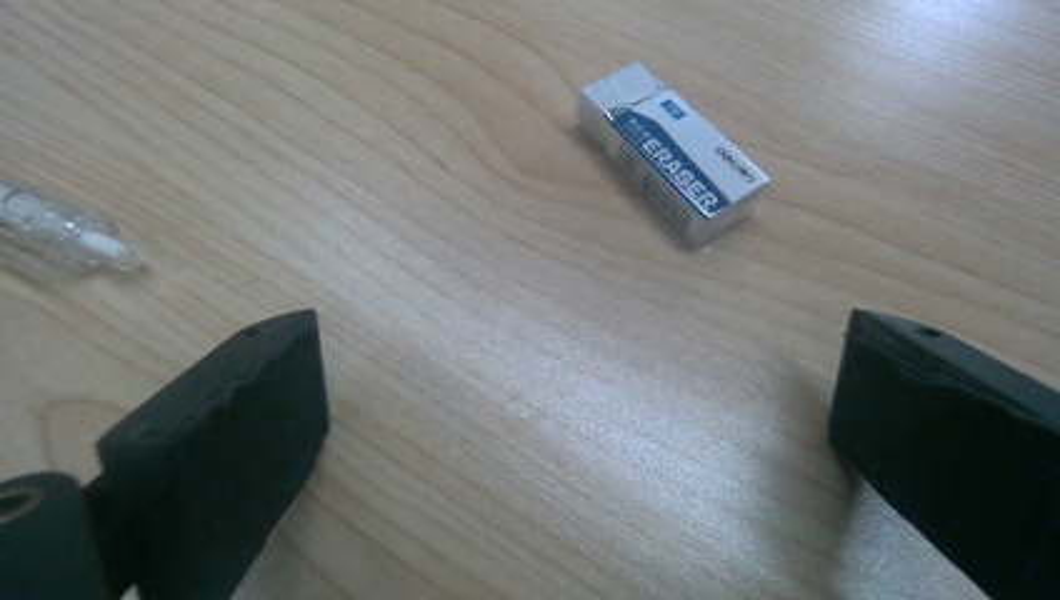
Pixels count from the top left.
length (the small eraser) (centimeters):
4.4
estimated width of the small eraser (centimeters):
2.0
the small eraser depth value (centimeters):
11.1
